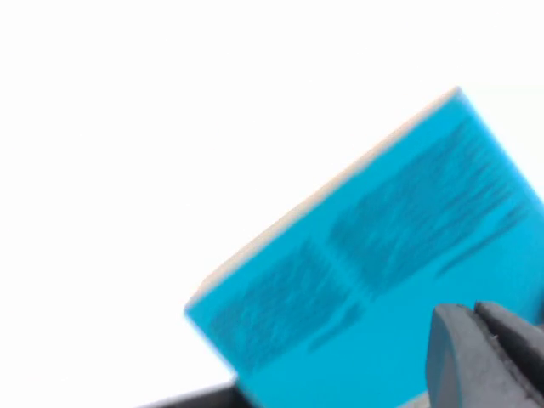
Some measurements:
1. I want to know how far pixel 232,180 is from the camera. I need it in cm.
Approximately 44.2 cm.
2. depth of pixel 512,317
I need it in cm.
Approximately 10.5 cm.
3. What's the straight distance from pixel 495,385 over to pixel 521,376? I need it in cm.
Approximately 0.6 cm.
